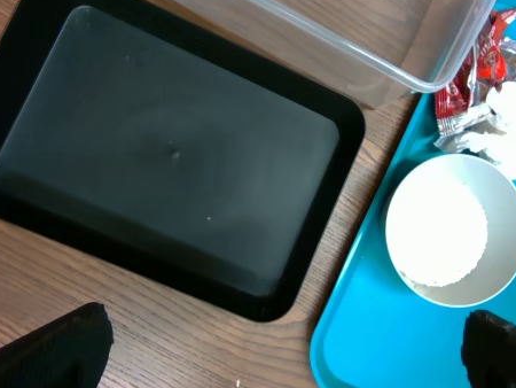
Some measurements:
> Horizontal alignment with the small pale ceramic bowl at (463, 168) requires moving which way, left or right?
right
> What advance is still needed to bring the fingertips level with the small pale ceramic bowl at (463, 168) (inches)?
about 8.6 in
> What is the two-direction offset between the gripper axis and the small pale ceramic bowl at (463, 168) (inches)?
right 5.8 in; down 1.9 in
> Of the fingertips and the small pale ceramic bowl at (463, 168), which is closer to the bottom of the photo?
the fingertips
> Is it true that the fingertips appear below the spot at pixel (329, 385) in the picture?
no
